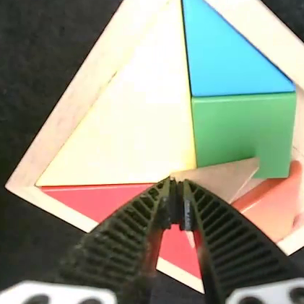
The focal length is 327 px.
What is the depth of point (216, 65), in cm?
11.1
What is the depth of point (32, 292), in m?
0.076
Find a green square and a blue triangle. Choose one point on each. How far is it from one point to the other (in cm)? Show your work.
Green square: at (243, 130), depth ≈ 12.4 cm
Blue triangle: at (225, 48), depth ≈ 10.8 cm
Offset across the image ≈ 2.8 cm
Depth offset = 12.4 − 10.8 = 1.6 cm
Total distance = √(offset across the image² + depth offset²) = √(2.8² + 1.6²) = 3.2 cm
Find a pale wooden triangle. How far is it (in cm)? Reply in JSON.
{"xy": [222, 173], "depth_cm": 12.7}
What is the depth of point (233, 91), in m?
0.116
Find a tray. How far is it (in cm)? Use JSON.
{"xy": [92, 85], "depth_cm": 11.8}
